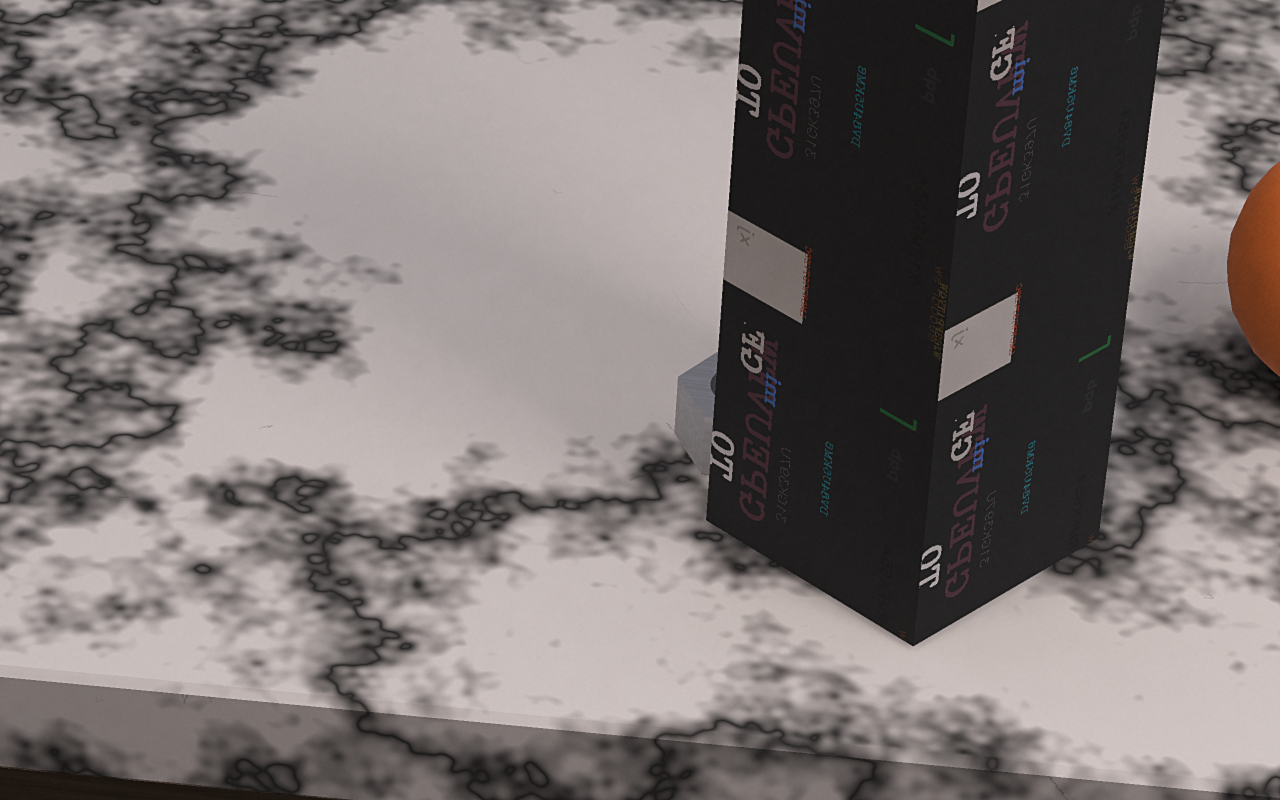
1. What's the spatial distance between the spot at pixel (774,317) and the spot at pixel (939,451)?
A: 53 mm B: 17 mm C: 30 mm D: 10 mm
A: 53 mm
2. What's the spatial distance between the spot at pixel (761,132) and the spot at pixel (321,732)?
A: 88 mm B: 171 mm C: 45 mm
B: 171 mm
3. What's the spatial distance between the spot at pixel (794,65) and the spot at pixel (1146,221)?
A: 236 mm B: 338 mm
A: 236 mm
4. How far away from the viewer does the spot at pixel (1068,447) sit?
A: 587 mm B: 1196 mm
B: 1196 mm
5. Is the spot at pixel (774,317) at less than 2000 mm from the camera?
A: No B: Yes
B: Yes
6. Which of the spot at pixel (1146,221) or the spot at pixel (321,732) is the shorter distance from the camera?
A: the spot at pixel (321,732) B: the spot at pixel (1146,221)
A: the spot at pixel (321,732)
7. Tell me the distance between the camera and the spot at pixel (939,451).
A: 4990 mm B: 556 mm C: 2401 mm D: 1155 mm
D: 1155 mm
8. Depth to the spot at pixel (794,65), please.
A: 552 mm B: 1138 mm
B: 1138 mm
